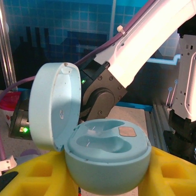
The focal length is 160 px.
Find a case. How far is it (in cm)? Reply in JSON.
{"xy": [109, 163], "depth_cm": 6.2}
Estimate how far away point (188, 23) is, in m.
0.29
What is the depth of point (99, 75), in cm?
22.0
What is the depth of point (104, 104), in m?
0.23
